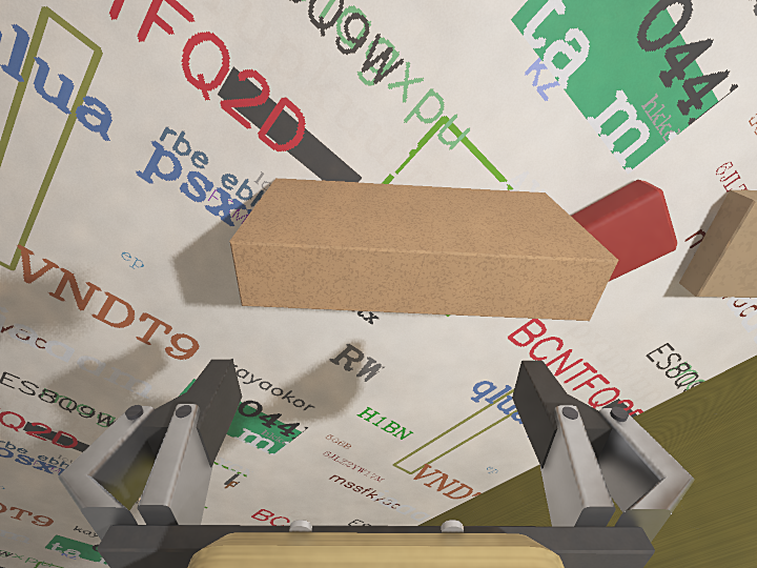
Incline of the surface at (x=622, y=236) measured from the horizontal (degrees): 0 deg
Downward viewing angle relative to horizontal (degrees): 57 deg
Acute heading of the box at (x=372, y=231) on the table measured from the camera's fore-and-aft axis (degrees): 87 deg
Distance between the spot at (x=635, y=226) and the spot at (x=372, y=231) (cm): 14.3 cm
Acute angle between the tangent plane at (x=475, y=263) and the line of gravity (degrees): 90 deg
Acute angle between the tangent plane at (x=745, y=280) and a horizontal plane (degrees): 0 deg
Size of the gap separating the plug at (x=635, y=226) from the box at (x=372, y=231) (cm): 0.5 cm
